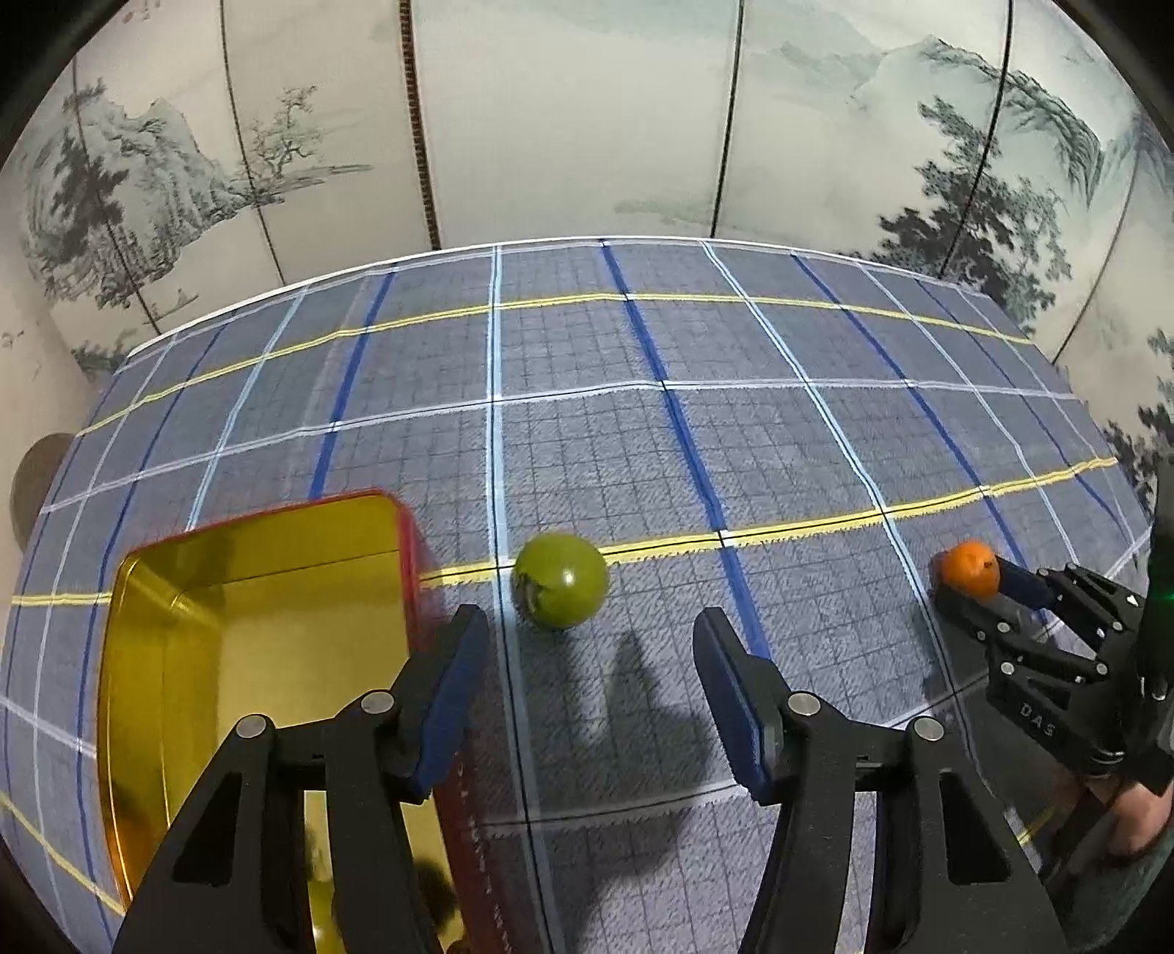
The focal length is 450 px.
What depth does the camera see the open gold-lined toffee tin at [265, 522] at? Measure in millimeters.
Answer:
154 millimeters
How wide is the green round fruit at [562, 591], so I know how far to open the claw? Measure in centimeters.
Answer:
3.6 centimeters
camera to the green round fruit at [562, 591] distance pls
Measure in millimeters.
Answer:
159 millimeters
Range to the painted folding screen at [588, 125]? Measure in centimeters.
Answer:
52.3 centimeters
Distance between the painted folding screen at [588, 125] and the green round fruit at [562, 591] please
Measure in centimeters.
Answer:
70.8 centimeters
